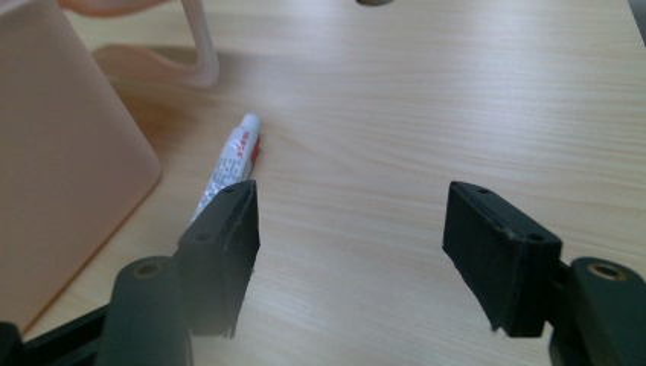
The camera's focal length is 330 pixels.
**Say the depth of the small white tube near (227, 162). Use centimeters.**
Close to 22.5 cm.

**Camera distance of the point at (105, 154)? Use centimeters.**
That's 19.8 cm.

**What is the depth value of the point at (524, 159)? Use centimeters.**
About 22.0 cm.

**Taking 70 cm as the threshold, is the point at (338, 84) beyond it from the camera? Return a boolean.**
false

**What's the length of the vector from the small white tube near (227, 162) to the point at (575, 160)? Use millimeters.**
~229 mm

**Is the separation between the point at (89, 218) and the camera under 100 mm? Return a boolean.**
false

